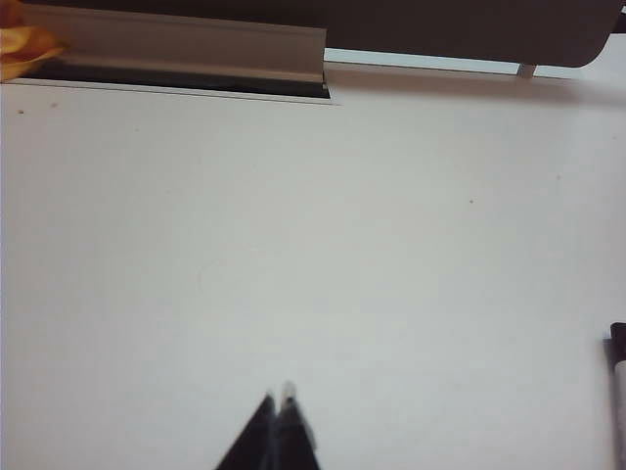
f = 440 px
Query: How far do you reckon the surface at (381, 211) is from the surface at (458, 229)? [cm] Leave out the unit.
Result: 6.2
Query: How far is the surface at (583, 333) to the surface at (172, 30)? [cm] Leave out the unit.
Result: 54.7
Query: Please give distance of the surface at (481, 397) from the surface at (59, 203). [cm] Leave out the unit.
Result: 31.1
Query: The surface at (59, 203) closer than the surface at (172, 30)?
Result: Yes
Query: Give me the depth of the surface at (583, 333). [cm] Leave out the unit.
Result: 27.9
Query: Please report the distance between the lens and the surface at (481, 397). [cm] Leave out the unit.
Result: 23.6
